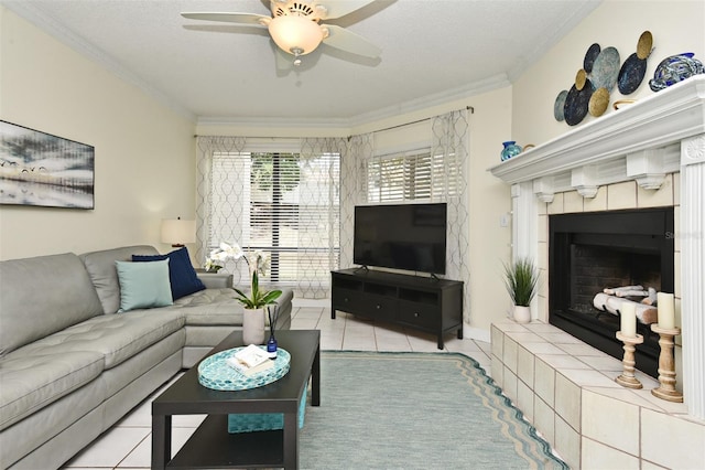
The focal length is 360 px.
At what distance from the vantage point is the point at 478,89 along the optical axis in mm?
3656

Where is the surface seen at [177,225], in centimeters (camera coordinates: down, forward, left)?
(-10, 394, 192)

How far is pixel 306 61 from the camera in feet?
10.4

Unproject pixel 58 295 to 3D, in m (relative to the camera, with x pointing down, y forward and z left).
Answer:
(0.38, 2.24, 1.83)

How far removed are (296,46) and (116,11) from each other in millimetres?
1488

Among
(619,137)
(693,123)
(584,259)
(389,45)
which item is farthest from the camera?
(389,45)

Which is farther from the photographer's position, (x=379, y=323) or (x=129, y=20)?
(x=379, y=323)

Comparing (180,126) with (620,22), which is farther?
(180,126)

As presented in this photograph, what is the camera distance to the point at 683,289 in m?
1.44

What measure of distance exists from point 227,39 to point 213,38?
11cm

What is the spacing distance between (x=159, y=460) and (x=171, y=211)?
353cm

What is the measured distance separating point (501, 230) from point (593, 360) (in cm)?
177

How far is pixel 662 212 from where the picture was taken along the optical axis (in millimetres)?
1661

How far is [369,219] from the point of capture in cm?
438

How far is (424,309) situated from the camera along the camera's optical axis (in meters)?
3.52

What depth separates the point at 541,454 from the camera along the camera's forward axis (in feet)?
5.76

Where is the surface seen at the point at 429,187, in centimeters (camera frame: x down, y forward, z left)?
(-55, 414, -89)

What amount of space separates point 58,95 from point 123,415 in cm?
242

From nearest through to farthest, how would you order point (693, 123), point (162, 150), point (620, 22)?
point (693, 123)
point (620, 22)
point (162, 150)

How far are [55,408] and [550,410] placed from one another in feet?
7.59

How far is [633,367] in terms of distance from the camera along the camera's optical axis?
167 cm

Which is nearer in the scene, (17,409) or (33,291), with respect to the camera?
(17,409)

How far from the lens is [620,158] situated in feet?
6.12
